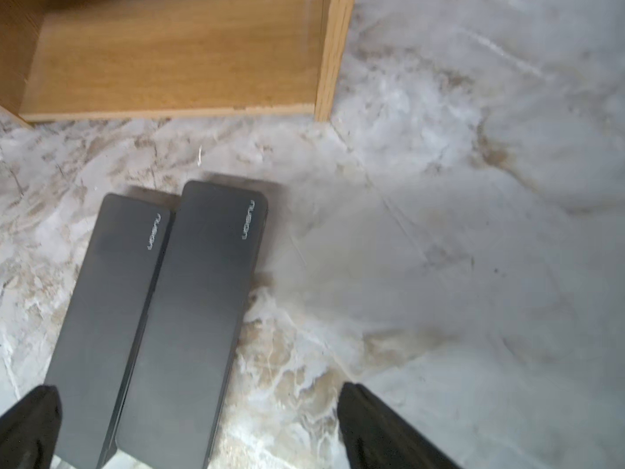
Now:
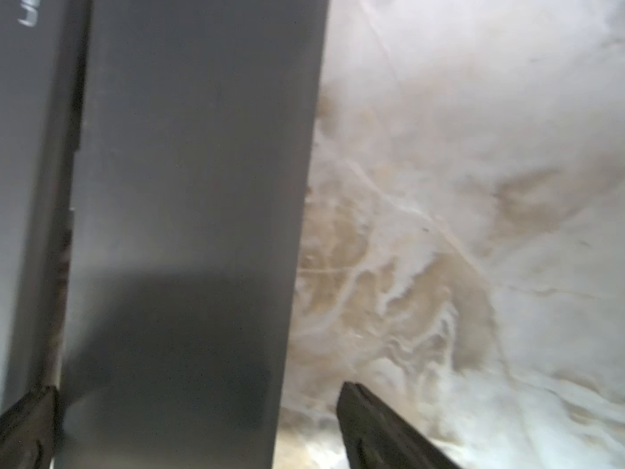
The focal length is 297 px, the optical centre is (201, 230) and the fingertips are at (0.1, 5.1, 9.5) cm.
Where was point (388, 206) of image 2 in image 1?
[302, 336]
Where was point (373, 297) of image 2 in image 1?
[292, 385]
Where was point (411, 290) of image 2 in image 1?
[313, 386]
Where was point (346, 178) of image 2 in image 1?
[279, 318]
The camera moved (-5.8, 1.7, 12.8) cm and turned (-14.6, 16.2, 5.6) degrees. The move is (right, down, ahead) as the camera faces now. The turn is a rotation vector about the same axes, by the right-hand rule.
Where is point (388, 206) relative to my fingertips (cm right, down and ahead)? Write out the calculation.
In image 1: (302, 336)
Lens distortion: small
With the camera's turn undone = (302, 336) rotated by (14.6, -16.2, -5.6) degrees = (217, 247)
Parallax in x = 217 - 388 = -171 px
Pixels from centre = 217 - 201 = 16 px
Depth = (focal length * move right - pixels from centre * move ahead) / parallax = (297 * (-5.8) - 16 * 12.8) / (-171) = (-1722.6 - 204.8) / (-171) = -1927.4 / (-171) = 11.3 cm
Right of the camera = (x - centre x) * depth / focal length = (388 - 201) * 11.3 / 297 = 7.1 cm
Down from the camera = (y - centre y) * depth / focal length = (206 - 230) * 11.3 / 297 = -0.9 cm
Offset = (right, down, depth) - fingertips = (7.1, -0.9, 11.3) - (0.1, 5.1, 9.5) = (7.0, -6.0, 1.8) cm
Between the fingers? no
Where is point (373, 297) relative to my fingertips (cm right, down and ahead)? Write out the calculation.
In image 1: (292, 385)
Lens distortion: small
With the camera's turn undone = (292, 385) rotated by (14.6, -16.2, -5.6) degrees = (210, 289)
Parallax in x = 210 - 373 = -163 px
Pixels from centre = 210 - 201 = 9 px
Depth = (focal length * move right - pixels from centre * move ahead) / parallax = (297 * (-5.8) - 9 * 12.8) / (-163) = (-1722.6 - 115.2) / (-163) = -1837.8 / (-163) = 11.3 cm
Right of the camera ~ 6.6 cm
Down from the camera ~ 2.4 cm
Offset = (right, down, depth) - fingertips = (6.6, 2.4, 11.3) - (0.1, 5.1, 9.5) = (6.5, -2.7, 1.8) cm
Between the fingers? no
